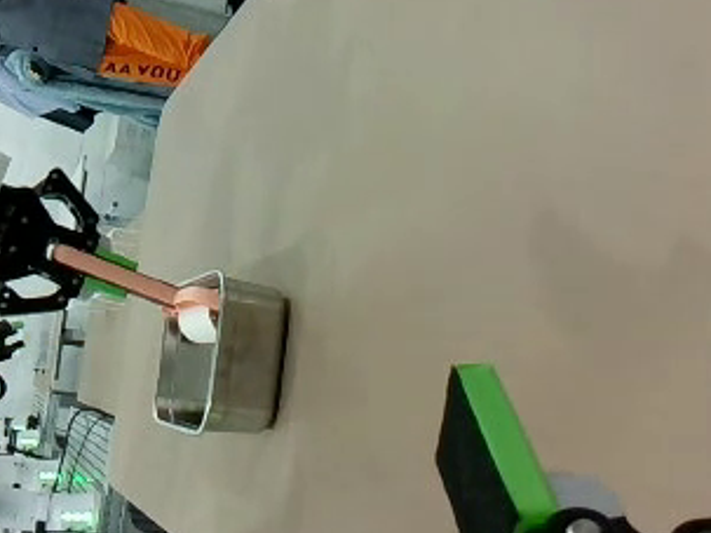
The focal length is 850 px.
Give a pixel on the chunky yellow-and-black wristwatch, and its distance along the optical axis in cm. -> I can't answer that: there isn't a chunky yellow-and-black wristwatch in the photo.
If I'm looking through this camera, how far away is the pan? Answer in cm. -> 60.2 centimeters
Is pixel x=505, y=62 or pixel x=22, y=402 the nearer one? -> pixel x=505, y=62
